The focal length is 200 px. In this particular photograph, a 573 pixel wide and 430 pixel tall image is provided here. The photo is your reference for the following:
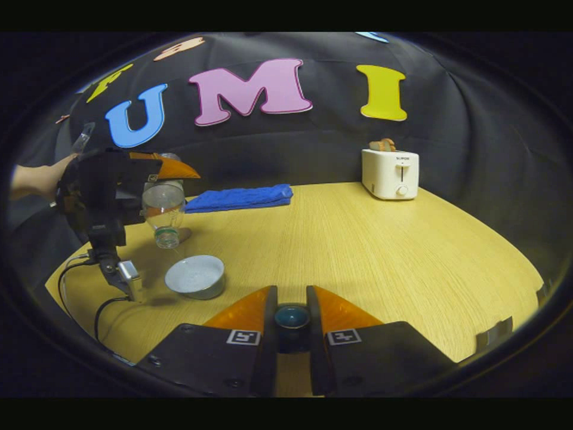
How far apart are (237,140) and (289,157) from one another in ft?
0.654

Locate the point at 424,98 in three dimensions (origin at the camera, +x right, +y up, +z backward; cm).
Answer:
(56.6, 55.5, -48.7)

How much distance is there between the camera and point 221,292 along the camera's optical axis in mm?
243

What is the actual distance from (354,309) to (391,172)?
495 mm

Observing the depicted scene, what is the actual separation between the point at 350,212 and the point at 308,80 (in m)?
0.518

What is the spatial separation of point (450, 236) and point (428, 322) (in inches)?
10.03

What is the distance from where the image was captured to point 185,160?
0.625 meters

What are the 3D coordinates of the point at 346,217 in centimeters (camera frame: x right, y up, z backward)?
(14.5, -0.7, -44.5)

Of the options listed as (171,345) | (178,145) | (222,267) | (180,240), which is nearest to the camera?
(171,345)

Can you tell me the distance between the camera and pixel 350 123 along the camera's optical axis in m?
0.585

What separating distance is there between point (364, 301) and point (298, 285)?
94 mm

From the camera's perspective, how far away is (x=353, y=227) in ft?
1.287

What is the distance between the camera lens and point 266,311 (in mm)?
99

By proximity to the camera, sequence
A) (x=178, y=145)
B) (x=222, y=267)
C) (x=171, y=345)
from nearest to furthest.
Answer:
(x=171, y=345) → (x=222, y=267) → (x=178, y=145)

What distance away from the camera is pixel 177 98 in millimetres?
478

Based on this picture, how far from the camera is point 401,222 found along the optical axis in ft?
1.260

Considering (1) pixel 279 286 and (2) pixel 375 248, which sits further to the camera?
(2) pixel 375 248

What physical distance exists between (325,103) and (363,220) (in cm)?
47.0

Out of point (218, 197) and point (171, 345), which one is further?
point (218, 197)

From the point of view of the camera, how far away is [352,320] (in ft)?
0.276

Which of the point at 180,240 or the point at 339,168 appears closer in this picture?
the point at 180,240

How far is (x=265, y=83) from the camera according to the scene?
1.625 ft

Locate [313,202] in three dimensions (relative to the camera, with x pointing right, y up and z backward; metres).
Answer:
(0.081, 0.042, -0.564)
